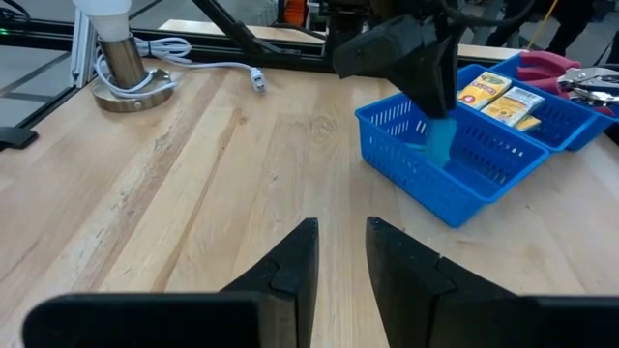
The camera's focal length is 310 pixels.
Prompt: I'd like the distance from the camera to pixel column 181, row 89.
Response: 44.5 cm

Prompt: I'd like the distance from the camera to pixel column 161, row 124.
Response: 38.3 cm

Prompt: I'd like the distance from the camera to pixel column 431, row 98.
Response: 26.3 cm

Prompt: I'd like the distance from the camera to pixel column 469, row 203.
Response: 25.3 cm

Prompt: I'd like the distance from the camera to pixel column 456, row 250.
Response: 27.0 cm

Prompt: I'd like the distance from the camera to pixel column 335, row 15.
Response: 45.7 cm

